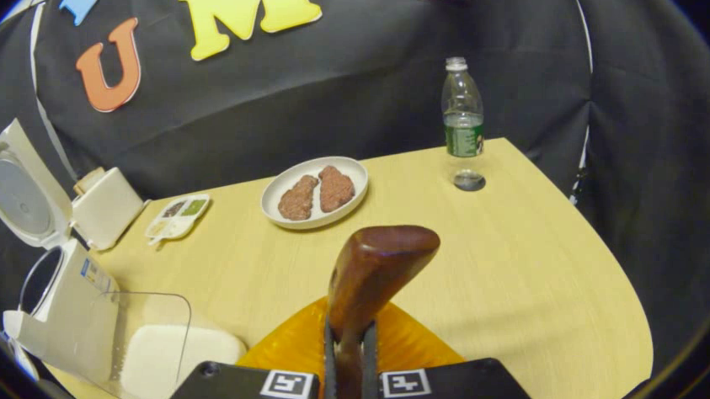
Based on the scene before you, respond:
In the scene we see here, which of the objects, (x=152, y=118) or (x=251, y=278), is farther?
(x=152, y=118)

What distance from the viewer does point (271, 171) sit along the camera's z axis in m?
0.692

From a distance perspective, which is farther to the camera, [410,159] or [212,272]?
[410,159]

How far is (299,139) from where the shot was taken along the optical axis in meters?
0.644

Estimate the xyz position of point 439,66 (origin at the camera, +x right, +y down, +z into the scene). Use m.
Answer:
(0.201, -0.351, 0.539)

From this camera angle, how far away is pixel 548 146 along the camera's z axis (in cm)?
63.8

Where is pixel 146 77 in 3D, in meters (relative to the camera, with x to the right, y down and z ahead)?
(-0.591, -0.393, 0.518)

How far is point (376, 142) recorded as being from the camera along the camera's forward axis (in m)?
0.649

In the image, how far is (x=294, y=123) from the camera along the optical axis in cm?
62.1

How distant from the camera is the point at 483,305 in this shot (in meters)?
0.237

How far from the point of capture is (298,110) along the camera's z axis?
0.604 meters

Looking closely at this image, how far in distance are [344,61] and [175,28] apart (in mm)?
496

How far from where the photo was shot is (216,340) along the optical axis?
0.252m

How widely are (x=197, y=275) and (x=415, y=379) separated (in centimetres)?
41.9

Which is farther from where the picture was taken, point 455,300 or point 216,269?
point 216,269

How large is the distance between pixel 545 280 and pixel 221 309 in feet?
1.321

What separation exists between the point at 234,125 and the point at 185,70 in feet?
0.780

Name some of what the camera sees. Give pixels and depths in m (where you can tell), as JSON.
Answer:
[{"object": "spoon", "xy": [369, 279]}, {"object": "pale wooden table", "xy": [527, 263], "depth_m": 0.262}]
